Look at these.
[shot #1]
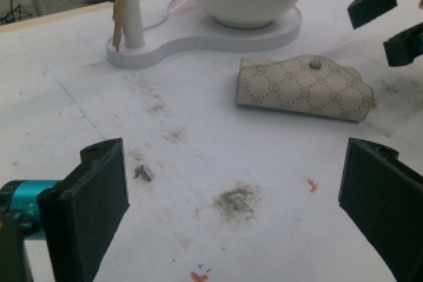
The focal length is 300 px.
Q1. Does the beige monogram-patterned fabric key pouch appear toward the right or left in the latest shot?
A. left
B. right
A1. B. right

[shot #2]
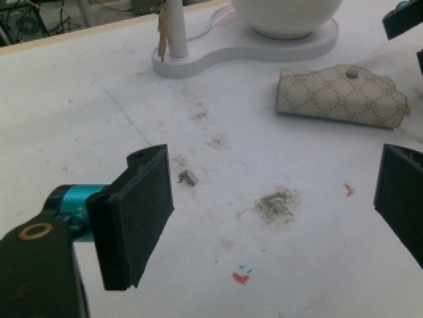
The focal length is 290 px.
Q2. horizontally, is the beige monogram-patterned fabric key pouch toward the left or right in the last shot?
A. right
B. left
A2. A. right

